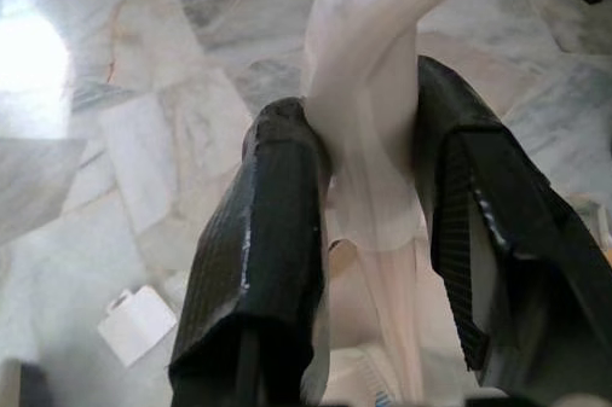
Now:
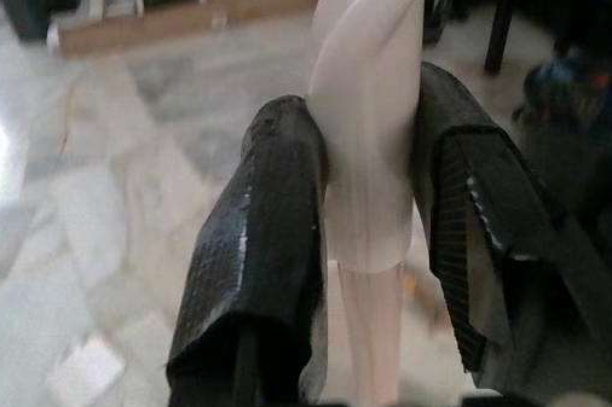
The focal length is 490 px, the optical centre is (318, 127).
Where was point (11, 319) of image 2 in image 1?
[64, 260]
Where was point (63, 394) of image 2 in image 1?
[116, 343]
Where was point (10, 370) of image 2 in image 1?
[65, 312]
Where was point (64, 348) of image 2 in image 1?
[116, 294]
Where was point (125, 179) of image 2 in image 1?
[173, 113]
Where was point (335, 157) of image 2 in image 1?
moved
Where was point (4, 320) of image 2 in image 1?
[57, 260]
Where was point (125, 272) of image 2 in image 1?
[175, 217]
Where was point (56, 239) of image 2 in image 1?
[105, 177]
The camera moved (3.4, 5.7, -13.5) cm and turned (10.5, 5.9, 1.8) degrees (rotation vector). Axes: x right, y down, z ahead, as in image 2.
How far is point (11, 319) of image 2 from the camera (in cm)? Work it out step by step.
Match in image 1: (64, 260)
Lens distortion: small
Corrected for the turn = (64, 260) rotated by (-10.5, -5.9, -1.8) degrees = (-20, 386)
Shift in y = 386 − 319 = 67 px
Pixels from centre = 386 − 127 = 259 px
Depth = (focal length × move down − pixels from centre × move ahead) / shift = (490 × 5.7 − 259 × (-13.5)) / 67 = (2793 − (-3496.5)) / 67 = 6289.5 / 67 = 93.9 cm
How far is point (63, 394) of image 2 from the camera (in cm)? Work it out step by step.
Match in image 1: (116, 343)
Lens distortion: small
Corrected for the turn = (116, 343) rotated by (-10.5, -5.9, -1.8) degrees = (36, 485)
Shift in y = 485 − 394 = 91 px
Pixels from centre = 485 − 127 = 358 px
Depth = (focal length × move down − pixels from centre × move ahead) / shift = (490 × 5.7 − 358 × (-13.5)) / 91 = (2793 − (-4833)) / 91 = 7626 / 91 = 83.8 cm
